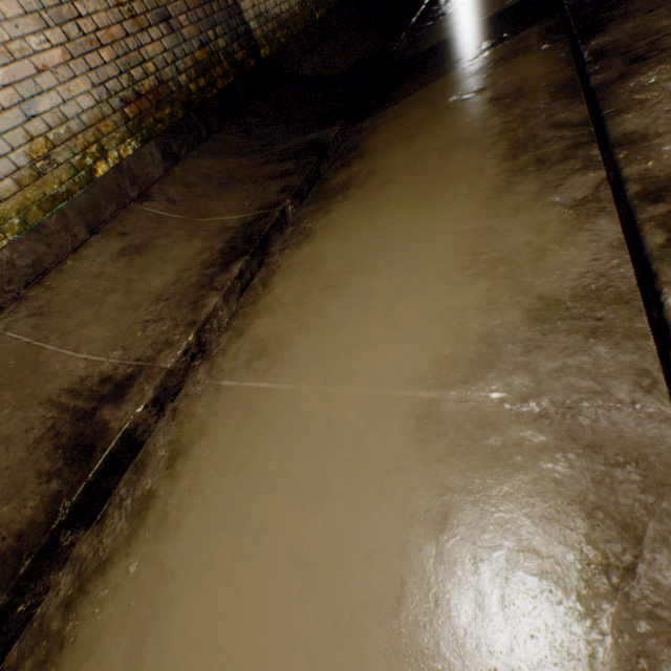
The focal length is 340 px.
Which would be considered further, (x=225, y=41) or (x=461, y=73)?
(x=225, y=41)

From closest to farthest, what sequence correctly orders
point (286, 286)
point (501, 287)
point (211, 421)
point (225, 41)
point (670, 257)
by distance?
point (670, 257) → point (501, 287) → point (211, 421) → point (286, 286) → point (225, 41)

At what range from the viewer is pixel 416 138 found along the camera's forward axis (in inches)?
90.8

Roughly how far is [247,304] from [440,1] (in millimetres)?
7503

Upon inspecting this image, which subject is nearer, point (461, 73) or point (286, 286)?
point (286, 286)

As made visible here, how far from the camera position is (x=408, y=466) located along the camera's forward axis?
881mm

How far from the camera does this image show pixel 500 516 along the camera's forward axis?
2.39 feet

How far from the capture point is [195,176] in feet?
9.47

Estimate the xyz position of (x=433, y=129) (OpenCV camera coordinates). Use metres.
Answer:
(0.67, -1.41, 2.29)

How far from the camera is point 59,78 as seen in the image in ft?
7.88

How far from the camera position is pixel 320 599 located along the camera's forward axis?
768mm

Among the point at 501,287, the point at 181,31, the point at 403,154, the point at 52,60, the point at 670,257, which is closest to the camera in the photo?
the point at 670,257

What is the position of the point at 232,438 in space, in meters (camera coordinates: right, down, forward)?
(-0.37, 0.37, 1.21)

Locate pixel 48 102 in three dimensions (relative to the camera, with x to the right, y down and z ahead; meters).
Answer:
(-2.00, -1.63, 2.35)

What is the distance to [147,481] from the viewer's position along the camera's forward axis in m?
1.25

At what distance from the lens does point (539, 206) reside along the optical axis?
1.33m

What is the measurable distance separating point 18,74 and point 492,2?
5040 mm

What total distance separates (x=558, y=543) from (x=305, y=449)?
661 millimetres

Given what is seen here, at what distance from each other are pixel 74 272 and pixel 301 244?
151 centimetres

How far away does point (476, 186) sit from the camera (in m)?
1.61

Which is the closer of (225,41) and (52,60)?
(52,60)

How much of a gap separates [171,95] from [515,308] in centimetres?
368

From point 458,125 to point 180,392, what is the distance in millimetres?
2291
